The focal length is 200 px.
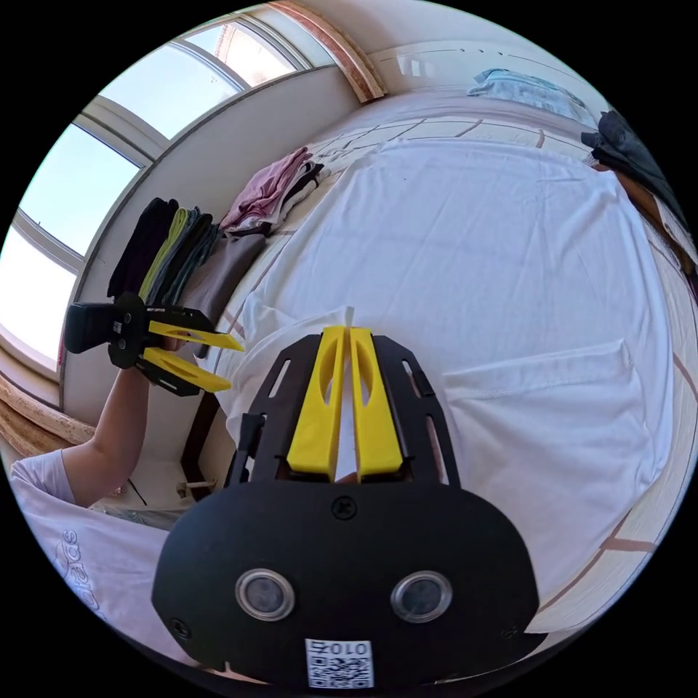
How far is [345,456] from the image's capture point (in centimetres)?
15.5

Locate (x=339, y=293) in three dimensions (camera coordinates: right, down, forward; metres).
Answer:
(-0.011, -0.066, 0.209)

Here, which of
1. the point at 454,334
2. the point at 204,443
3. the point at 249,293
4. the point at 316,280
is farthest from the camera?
the point at 204,443

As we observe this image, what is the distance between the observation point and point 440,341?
14.8cm

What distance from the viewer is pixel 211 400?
1173 mm

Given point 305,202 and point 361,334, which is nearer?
point 361,334

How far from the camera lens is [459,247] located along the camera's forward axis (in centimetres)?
16.4

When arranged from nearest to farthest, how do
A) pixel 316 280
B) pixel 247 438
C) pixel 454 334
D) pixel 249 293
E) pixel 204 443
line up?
pixel 247 438 < pixel 454 334 < pixel 316 280 < pixel 249 293 < pixel 204 443

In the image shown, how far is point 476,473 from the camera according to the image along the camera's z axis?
0.354 feet

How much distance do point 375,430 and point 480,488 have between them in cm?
10.7

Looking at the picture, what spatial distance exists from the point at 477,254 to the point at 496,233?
0.136 ft

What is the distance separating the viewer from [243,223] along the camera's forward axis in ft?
1.204

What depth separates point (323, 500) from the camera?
1.80 inches

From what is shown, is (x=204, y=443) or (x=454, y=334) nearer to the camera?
(x=454, y=334)

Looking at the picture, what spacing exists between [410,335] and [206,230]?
685 mm

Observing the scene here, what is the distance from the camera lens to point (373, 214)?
23.5cm

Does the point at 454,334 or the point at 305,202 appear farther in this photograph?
the point at 305,202

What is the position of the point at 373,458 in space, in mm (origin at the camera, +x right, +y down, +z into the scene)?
(7, 33, 61)

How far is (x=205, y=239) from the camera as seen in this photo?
47.5 cm

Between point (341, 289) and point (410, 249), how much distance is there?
3.34 inches

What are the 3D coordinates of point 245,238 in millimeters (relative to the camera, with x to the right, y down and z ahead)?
(-221, -248, 352)

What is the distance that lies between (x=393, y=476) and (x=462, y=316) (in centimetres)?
13.4

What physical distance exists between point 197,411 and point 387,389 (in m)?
1.518
